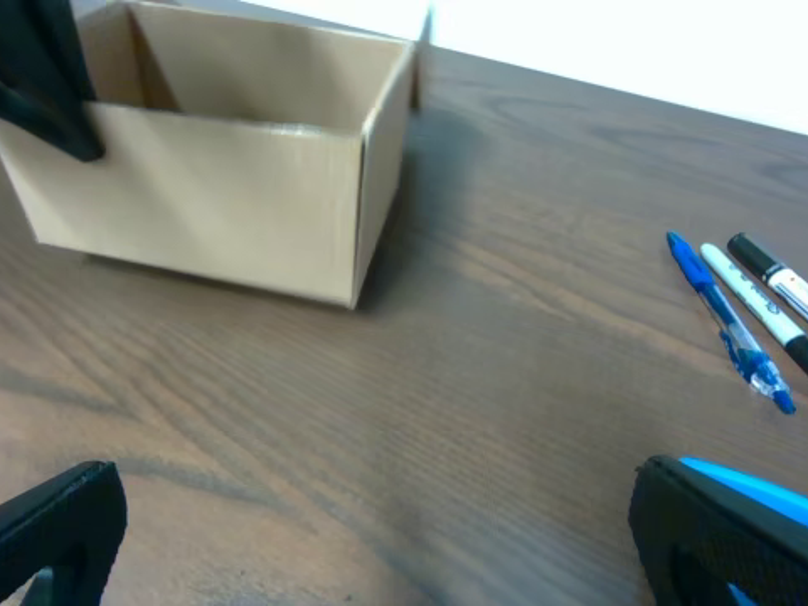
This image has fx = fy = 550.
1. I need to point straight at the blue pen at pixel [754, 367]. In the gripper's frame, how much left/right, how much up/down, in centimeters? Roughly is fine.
right by 20 centimeters; down by 8 centimeters
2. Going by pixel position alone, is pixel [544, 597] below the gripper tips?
yes
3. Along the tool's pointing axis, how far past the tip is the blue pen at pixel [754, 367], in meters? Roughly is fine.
0.18 meters
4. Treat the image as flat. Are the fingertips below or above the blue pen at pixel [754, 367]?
below
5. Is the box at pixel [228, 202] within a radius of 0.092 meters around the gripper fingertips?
no
